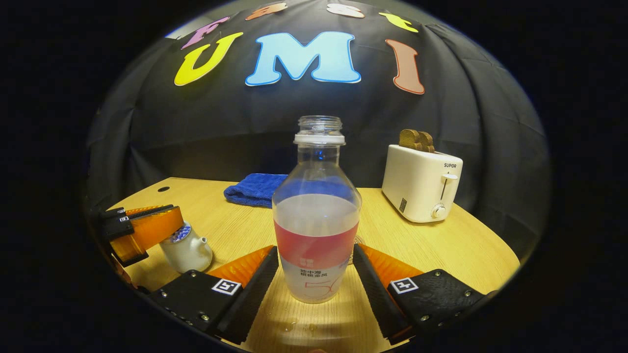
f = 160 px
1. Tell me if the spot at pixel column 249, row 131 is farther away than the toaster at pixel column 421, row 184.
yes
